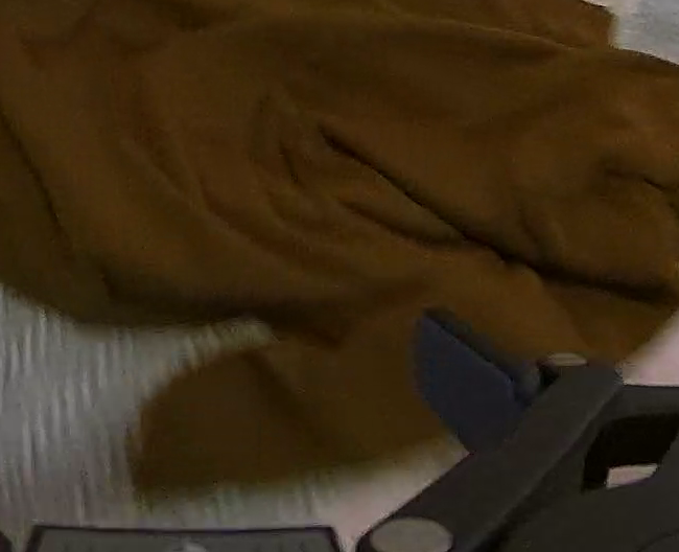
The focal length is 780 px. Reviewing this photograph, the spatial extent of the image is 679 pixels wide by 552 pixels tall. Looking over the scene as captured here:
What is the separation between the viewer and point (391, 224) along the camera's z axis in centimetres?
30.8

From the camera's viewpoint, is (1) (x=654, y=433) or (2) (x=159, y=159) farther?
(2) (x=159, y=159)

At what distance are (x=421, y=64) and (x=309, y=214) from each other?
0.323 feet

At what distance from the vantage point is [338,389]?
0.937ft

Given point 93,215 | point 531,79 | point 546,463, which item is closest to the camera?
point 546,463

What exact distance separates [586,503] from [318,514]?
22.9 centimetres

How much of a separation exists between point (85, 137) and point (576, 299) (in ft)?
0.74

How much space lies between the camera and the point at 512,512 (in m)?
0.07

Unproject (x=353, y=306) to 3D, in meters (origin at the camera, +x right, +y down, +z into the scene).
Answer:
(0.006, 0.012, 0.291)

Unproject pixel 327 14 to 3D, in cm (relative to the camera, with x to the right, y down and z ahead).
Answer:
(-0.4, -12.2, 34.3)

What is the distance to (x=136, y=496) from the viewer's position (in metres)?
0.26

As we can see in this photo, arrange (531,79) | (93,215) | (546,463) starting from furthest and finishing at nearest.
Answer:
(531,79) → (93,215) → (546,463)

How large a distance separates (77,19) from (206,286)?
0.14 m

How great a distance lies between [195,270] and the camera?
0.27 meters

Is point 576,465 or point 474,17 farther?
point 474,17

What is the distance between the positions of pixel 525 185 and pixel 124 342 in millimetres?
183

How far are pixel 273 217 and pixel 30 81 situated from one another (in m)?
0.12

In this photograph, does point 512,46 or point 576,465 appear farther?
point 512,46

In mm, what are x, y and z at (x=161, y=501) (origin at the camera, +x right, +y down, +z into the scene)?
(-62, 84, 266)

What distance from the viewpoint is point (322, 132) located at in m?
0.32

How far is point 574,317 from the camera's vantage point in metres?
0.34

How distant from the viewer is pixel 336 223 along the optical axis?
0.972 ft

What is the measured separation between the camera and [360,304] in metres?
0.29
